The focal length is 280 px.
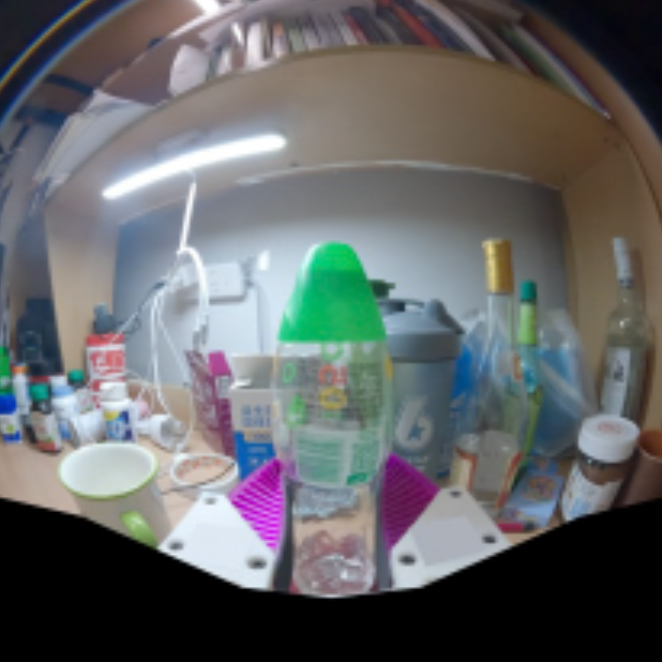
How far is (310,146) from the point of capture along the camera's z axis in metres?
0.33

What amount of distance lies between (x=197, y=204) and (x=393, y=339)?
611 mm

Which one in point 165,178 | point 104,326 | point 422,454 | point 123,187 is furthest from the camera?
point 104,326

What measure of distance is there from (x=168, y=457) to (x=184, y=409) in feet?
0.46

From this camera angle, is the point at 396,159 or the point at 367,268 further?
the point at 367,268

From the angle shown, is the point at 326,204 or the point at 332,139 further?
the point at 326,204

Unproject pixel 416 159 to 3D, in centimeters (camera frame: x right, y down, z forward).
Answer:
(12.8, -26.3, 35.5)

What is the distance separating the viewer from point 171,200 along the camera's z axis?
468mm

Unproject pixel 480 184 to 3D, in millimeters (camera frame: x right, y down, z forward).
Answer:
(303, -302, 456)

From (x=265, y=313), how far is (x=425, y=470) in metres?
0.44

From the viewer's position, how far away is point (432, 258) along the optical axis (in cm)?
49.2

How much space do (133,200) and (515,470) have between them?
72.4 centimetres

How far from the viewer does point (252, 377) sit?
307mm

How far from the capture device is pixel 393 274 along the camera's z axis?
509mm

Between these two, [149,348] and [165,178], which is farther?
[149,348]

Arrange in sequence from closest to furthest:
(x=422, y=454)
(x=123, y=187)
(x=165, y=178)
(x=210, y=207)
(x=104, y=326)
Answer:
(x=422, y=454) → (x=123, y=187) → (x=165, y=178) → (x=104, y=326) → (x=210, y=207)

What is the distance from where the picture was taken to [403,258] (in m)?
0.50

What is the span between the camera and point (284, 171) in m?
0.41

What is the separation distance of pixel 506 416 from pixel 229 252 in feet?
1.92

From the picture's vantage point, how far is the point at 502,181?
1.446 feet

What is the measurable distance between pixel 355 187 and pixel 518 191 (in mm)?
355

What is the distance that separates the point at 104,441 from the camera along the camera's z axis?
325 mm

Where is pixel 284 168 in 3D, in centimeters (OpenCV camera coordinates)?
(-7.4, -26.0, 39.1)
